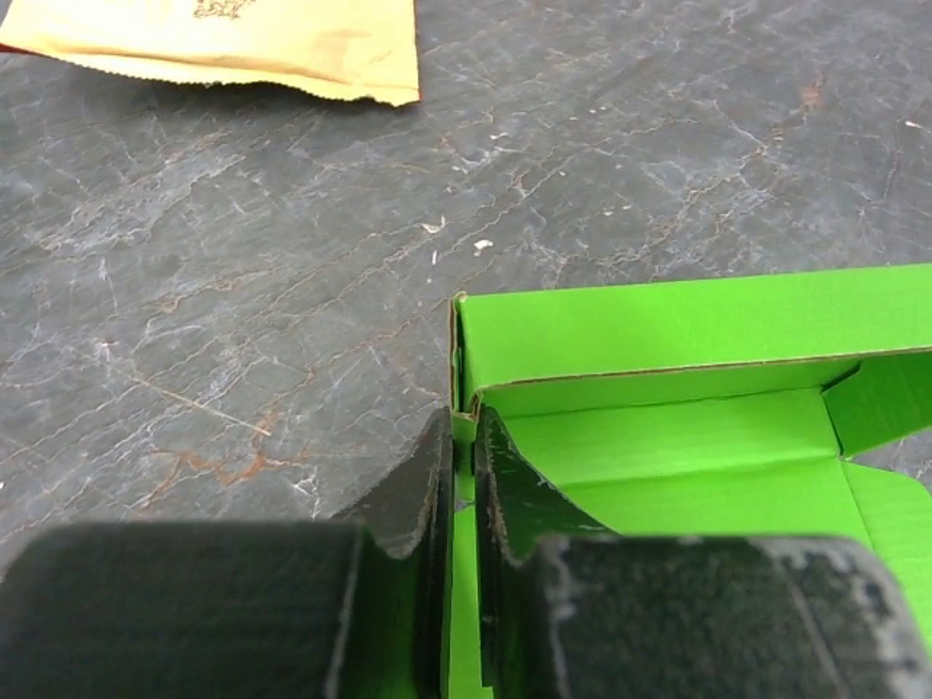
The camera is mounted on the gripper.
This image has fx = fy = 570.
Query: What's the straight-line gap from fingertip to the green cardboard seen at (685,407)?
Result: about 8.4 centimetres
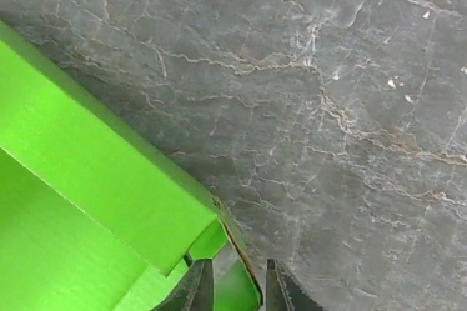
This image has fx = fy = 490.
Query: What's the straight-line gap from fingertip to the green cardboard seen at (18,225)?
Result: about 10.5 centimetres
